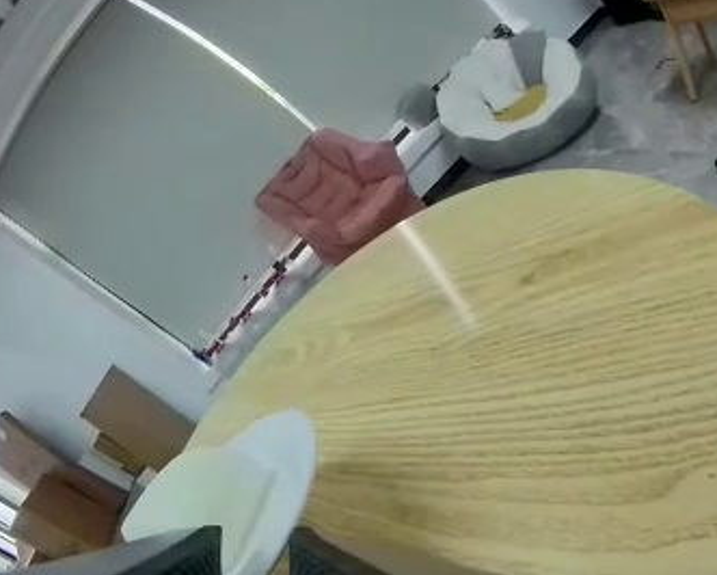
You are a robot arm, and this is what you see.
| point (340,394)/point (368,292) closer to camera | point (340,394) |
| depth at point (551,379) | 15cm |
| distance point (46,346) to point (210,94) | 202cm |
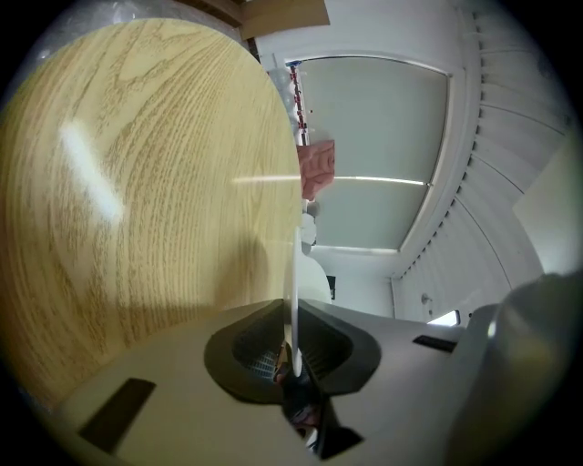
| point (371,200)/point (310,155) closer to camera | point (310,155) |
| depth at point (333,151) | 164cm |
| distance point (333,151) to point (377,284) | 319cm |
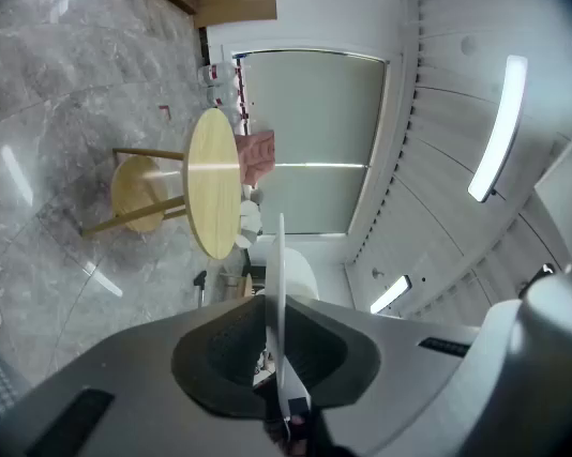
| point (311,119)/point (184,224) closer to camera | point (184,224) |
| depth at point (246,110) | 187cm |
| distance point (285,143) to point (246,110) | 75cm |
